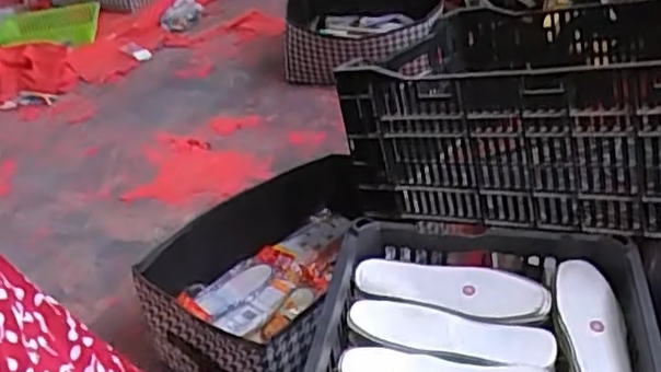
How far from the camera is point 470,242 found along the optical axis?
2.804 ft

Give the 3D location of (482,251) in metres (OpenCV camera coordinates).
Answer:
(0.193, 0.083, 0.861)

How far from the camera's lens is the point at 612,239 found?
2.638ft

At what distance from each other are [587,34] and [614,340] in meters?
0.587

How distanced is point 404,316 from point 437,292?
0.052m

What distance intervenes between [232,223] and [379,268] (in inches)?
17.79

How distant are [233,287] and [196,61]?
1.377m

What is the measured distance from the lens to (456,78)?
0.851m

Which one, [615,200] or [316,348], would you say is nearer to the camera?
[316,348]

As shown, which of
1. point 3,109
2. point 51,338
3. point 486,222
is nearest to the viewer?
point 51,338

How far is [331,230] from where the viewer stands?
48.85 inches

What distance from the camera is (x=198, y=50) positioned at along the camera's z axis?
243.2 centimetres

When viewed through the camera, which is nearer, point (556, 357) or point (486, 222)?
point (556, 357)

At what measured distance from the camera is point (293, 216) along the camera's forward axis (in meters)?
1.218

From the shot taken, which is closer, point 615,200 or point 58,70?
point 615,200

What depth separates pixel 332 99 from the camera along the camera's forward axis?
71.55 inches

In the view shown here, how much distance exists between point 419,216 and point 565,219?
207 mm

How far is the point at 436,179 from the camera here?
3.255ft

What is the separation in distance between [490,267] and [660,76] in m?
0.297

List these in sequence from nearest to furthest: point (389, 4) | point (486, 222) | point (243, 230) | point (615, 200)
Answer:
point (615, 200) < point (486, 222) < point (243, 230) < point (389, 4)

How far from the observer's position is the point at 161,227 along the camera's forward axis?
144.5 cm

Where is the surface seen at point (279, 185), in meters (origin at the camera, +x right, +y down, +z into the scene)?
(-0.088, -0.001, 1.172)

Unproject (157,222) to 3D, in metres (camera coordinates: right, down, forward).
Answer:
(-0.376, 0.079, 1.469)
